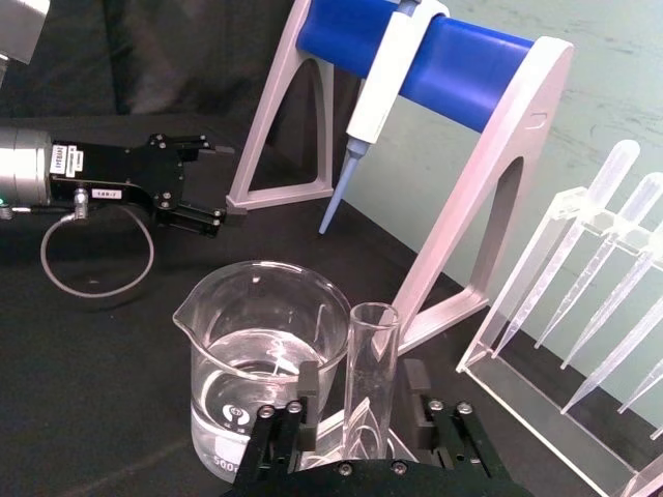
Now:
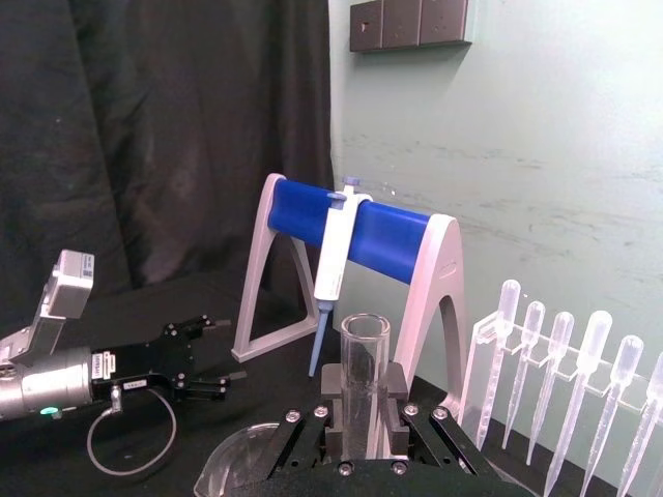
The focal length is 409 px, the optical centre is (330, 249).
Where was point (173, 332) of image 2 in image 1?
[161, 145]
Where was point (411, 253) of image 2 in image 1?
[494, 91]
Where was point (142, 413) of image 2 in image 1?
[113, 240]
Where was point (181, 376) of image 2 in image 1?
[167, 195]
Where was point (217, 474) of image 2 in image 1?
[204, 310]
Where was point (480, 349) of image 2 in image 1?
[554, 225]
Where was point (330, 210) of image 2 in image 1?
[396, 15]
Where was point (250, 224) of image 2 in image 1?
[263, 67]
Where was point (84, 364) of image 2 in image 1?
[40, 151]
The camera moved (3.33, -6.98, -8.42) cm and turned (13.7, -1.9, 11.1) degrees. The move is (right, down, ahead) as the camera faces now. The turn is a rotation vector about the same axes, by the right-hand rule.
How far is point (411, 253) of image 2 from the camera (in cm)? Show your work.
Same point in image 1: (494, 91)
Lens distortion: small
Corrected for the turn = (494, 91) rotated by (-13.7, 1.9, -11.1) degrees = (475, 166)
Disparity in y = 166 − 253 = -87 px
Pixels from centre = 166 − 249 = -83 px
Depth = (focal length × move down − pixels from centre × move ahead) / disparity = (409 × (-6.98) − (-83) × (-8.42)) / (-87) = (-2854.82 − 698.86) / (-87) = -3553.68 / (-87) = 40.8 cm
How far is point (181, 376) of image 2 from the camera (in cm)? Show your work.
Same point in image 1: (167, 195)
Lens distortion: small
Corrected for the turn = (167, 195) rotated by (-13.7, 1.9, -11.1) degrees = (184, 324)
Disparity in y = 324 − 376 = -52 px
Pixels from centre = 324 − 249 = 75 px
Depth = (focal length × move down − pixels from centre × move ahead) / disparity = (409 × (-6.98) − 75 × (-8.42)) / (-52) = (-2854.82 − (-631.5)) / (-52) = -2223.32 / (-52) = 42.8 cm
